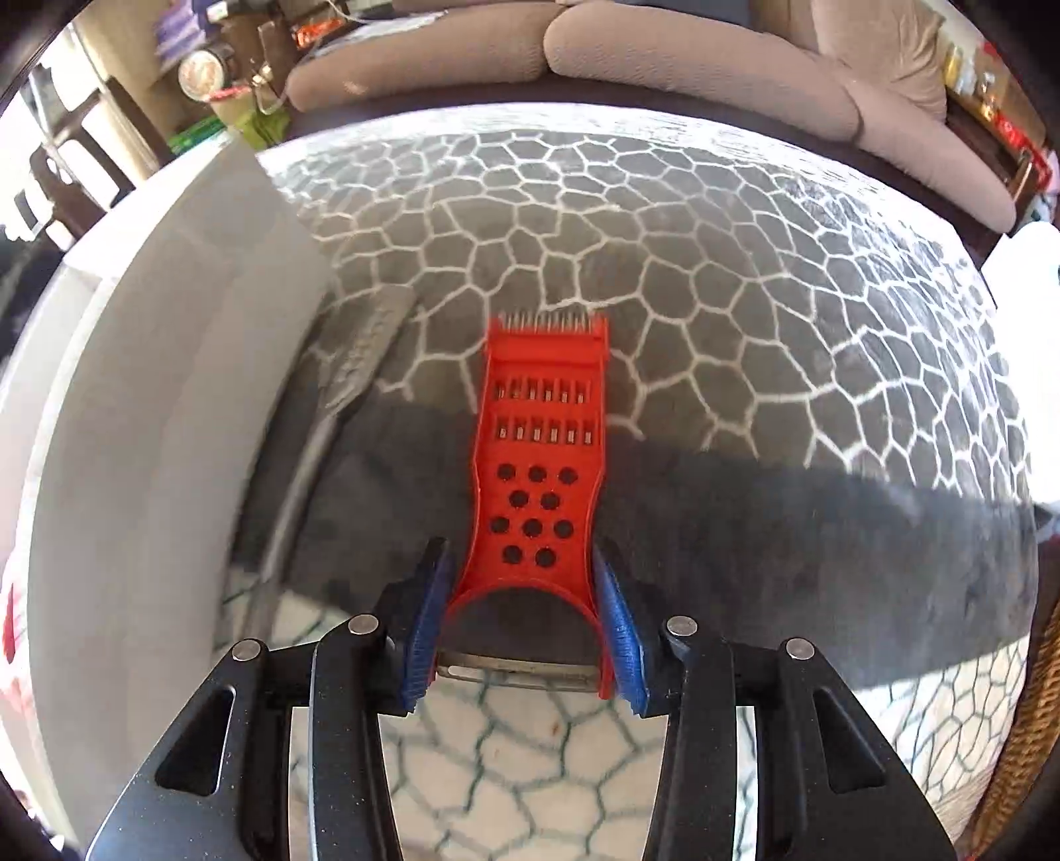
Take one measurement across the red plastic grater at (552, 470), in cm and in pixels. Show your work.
True size ~ 4.2 cm
Edge pixels: (473, 459), (603, 477)
Apparent size = sqrt((603 - 473)**2 + (477 - 459)**2) = 131 px
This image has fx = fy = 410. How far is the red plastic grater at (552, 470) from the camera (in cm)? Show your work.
Distance = focal length * true size / apparent size = 410 * 4.2 / 131 = 13.1 cm
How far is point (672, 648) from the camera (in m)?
0.069
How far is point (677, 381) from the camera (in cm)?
15.9
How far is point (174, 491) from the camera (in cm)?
10.8
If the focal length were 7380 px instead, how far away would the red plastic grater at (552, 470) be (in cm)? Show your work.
Distance = focal length * true size / apparent size = 7380 * 4.2 / 131 = 236.6 cm
